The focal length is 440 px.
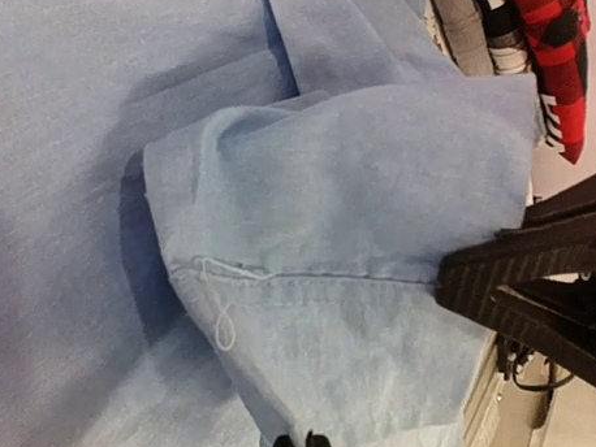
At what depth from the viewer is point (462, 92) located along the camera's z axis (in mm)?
114

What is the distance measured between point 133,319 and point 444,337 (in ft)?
0.291

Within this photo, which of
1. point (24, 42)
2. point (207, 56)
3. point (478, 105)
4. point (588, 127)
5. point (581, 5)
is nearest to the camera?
point (24, 42)

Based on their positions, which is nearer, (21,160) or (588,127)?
(21,160)

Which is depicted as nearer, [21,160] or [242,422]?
[21,160]

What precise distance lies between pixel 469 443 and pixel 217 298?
0.359 m

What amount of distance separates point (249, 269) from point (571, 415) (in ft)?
2.608

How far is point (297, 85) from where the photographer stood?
0.544 ft

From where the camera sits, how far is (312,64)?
16.1cm

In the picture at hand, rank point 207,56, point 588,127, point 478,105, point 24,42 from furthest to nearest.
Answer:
point 588,127 > point 207,56 > point 478,105 > point 24,42

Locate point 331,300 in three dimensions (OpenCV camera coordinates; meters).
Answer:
(0.009, 0.021, 0.118)

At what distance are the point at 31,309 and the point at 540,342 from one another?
134 mm

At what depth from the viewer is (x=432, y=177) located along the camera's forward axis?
0.359ft

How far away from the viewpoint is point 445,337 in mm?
121

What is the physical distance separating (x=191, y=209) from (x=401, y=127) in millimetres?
57

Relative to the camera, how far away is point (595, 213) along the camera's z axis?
95 mm

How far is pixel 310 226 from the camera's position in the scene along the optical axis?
116 mm

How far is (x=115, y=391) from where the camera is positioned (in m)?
0.111

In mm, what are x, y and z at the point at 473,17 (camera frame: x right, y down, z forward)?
(136, -161, 302)

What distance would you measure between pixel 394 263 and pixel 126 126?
0.083 metres

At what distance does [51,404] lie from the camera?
0.096m

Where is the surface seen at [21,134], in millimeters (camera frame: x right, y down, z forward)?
(-67, -22, 92)

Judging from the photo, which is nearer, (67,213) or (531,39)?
(67,213)
